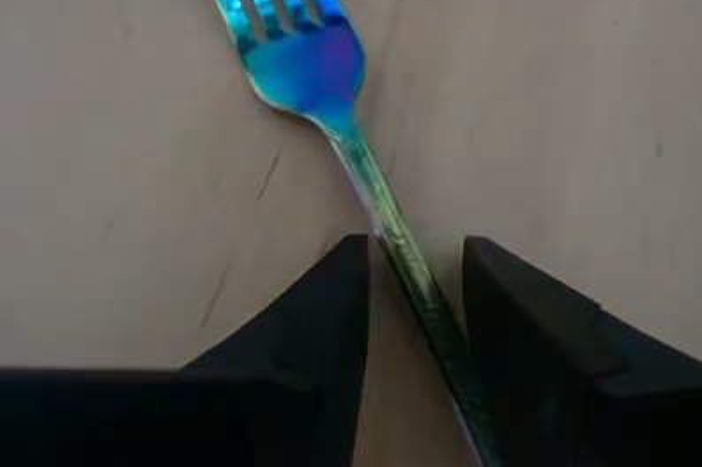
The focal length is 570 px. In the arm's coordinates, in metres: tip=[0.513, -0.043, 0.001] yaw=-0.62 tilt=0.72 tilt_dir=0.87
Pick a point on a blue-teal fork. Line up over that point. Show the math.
Blue-teal fork: pixel (306, 48)
Going straight down, the gripper lands at: (424, 270)
Offset right in the picture: about -0.024 m
Offset up in the picture: about 0.044 m
Picture right, in the arm's axes = (cos(yaw), sin(yaw)) = (cos(-0.62), sin(-0.62)) = (0.814, -0.581)
Picture up, in the arm's axes = (-sin(yaw), cos(yaw)) = (0.581, 0.814)
Move = offset right * picture right + offset up * picture up = -0.024 * (0.814, -0.581) + 0.044 * (0.581, 0.814) = (0.006, 0.050) m
New position = tip + move = (0.513, -0.043) + (0.006, 0.050) = (0.519, 0.007) m
Length of the move = sqrt(0.006^2 + 0.050^2) = 0.050 m
Lined up before the move (within 0.02 m)? 0.050 >= 0.02, so no
